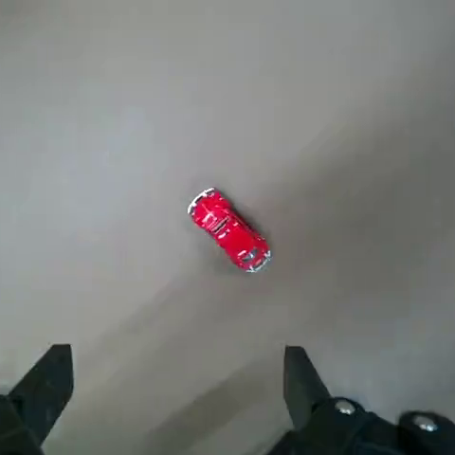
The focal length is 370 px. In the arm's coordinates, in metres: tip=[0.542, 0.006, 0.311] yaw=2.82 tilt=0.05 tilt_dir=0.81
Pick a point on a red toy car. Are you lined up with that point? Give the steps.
Red toy car: pixel (211, 212)
Spot straight below the gripper: (202, 230)
Error right in the picture: about 0.011 m
Error up in the picture: about 0.026 m
Picture right, in the arm's axes = (cos(yaw), sin(yaw)) = (cos(2.82), sin(2.82)) = (-0.949, 0.316)
Picture up, in the arm's axes = (-sin(yaw), cos(yaw)) = (-0.316, -0.949)
Move = error right * picture right + error up * picture up = 0.011 * (-0.949, 0.316) + 0.026 * (-0.316, -0.949) = (-0.019, -0.021) m
Target = tip + move = (0.542, 0.006) + (-0.019, -0.021) = (0.523, -0.015) m
Distance to move = sqrt((-0.019)^2 + (-0.021)^2) = 0.028 m
Lined up (within 0.02 m)? 0.028 >= 0.02, so no
